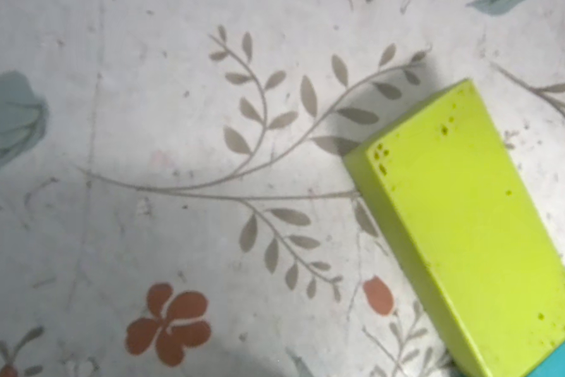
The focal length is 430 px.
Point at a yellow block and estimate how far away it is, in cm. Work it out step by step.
Location: (437, 177)
Edge pixels: (405, 117), (538, 363)
Apparent size = sqrt((538 - 405)^2 + (363 - 117)^2) = 280 px
Real size ≈ 6.0 cm
Depth = focal length * real size / apparent size = 430 * 6.0 / 280 = 9.2 cm
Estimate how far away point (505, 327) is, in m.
0.093
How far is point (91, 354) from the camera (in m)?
0.086
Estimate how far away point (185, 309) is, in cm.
9.1
